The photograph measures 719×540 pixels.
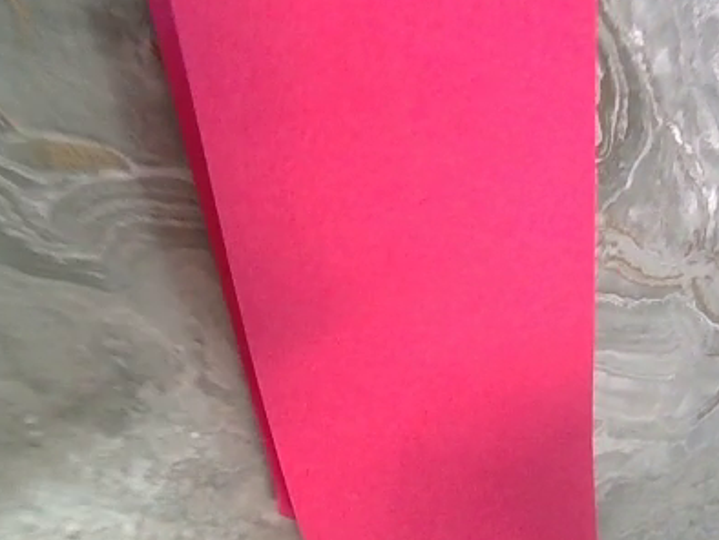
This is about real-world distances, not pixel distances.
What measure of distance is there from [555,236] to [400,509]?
0.075 metres

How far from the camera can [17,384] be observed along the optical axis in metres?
0.113

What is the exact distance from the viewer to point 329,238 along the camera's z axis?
0.452ft

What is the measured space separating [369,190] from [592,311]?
0.079 metres

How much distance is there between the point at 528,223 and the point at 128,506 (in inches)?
4.07

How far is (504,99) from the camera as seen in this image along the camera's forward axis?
0.158m

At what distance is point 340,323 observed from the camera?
0.141 m

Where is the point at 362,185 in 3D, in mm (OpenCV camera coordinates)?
(1, -16, 140)

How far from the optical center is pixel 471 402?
16.3cm

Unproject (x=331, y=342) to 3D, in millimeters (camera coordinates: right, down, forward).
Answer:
(-5, 14, 141)

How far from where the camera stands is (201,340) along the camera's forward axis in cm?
12.9

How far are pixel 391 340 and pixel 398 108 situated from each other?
0.046 meters

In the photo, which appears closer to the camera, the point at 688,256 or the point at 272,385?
the point at 272,385

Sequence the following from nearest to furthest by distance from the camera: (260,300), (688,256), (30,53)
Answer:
(30,53), (260,300), (688,256)

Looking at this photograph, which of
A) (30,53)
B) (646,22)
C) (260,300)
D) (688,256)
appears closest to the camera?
(30,53)

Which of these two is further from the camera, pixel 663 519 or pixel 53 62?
pixel 663 519

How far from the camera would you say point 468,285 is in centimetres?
15.9

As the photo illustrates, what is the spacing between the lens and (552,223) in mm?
172

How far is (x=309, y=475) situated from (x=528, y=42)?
10.4 cm

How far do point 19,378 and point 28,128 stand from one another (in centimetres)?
3.7

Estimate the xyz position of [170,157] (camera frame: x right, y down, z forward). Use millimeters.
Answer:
(-30, -18, 124)

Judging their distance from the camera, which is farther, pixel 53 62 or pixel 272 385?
pixel 272 385

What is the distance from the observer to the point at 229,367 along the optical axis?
0.132m
